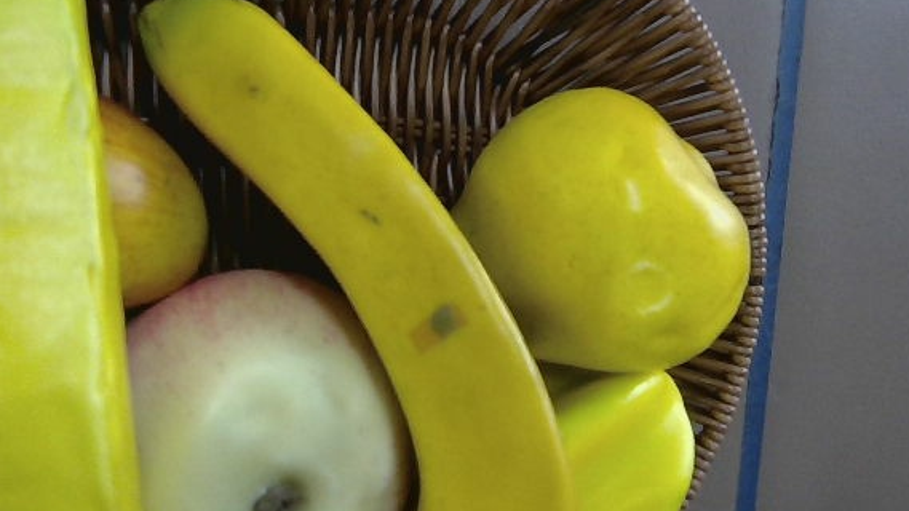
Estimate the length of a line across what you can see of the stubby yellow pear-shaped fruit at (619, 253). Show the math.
Real size: about 7.5 cm
Edges: (533, 105), (683, 361)
Size in the image = sqrt((683 - 533)^2 + (361 - 105)^2) = 297 px
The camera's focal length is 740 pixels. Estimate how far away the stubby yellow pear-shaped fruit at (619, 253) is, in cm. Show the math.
Depth = focal length * real size / size in the image = 740 * 7.5 / 297 = 18.7 cm
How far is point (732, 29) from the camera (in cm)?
25.9
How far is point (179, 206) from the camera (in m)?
0.167
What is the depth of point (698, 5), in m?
0.253
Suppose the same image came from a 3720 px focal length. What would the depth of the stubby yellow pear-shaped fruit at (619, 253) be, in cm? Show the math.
Depth = focal length * real size / size in the image = 3720 * 7.5 / 297 = 93.9 cm
